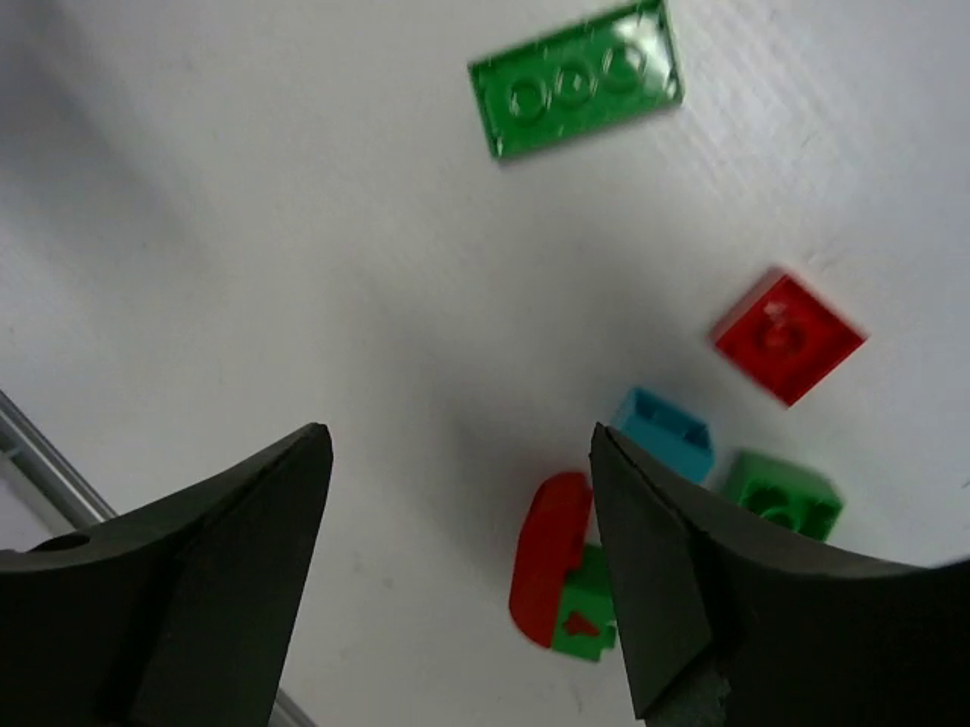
Prompt: Scanning the gripper right-to-left across the camera view, does it line up with the blue lego at (661, 427) before or after crossing where it is now?
Response: Before

Prompt: From the camera's view, would pushing the red square at (782, 336) on its left side make it slide toward the dark green lego at (581, 79)?
Response: No

Prompt: Moving the blue lego at (661, 427) away from the photo's centre by pulling: which side is the puller on, right or left?
Response: Right

Prompt: Making a two-panel strip of the dark green lego at (581, 79) and the red square at (782, 336) arranged as they are in the photo, which panel goes on the right, the dark green lego at (581, 79) or the red square at (782, 336)?
Response: The red square

